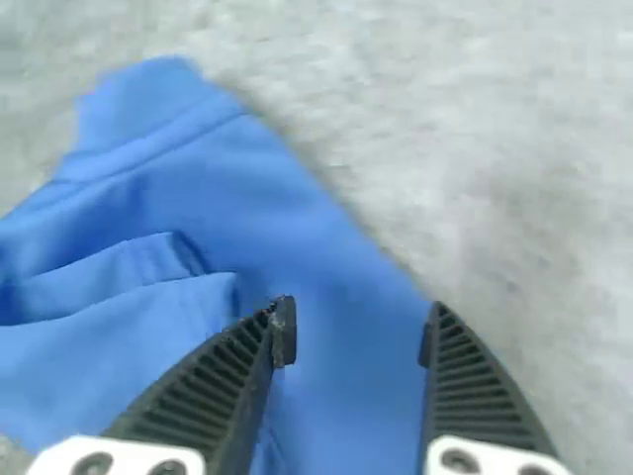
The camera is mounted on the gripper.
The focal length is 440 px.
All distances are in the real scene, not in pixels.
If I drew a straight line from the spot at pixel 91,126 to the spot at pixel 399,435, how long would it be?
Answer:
Approximately 153mm.
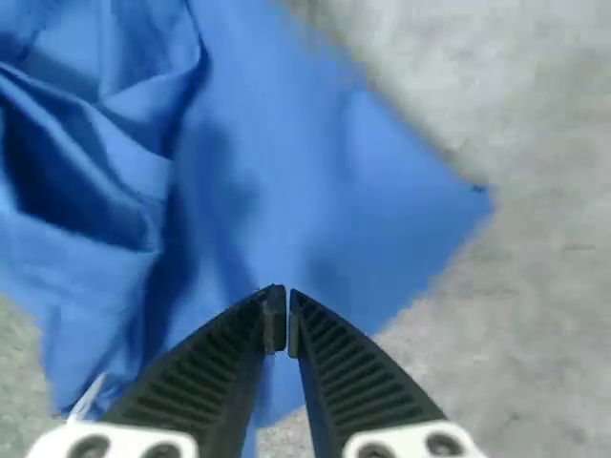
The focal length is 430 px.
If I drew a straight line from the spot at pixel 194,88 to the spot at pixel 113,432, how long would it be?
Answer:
Approximately 106mm.
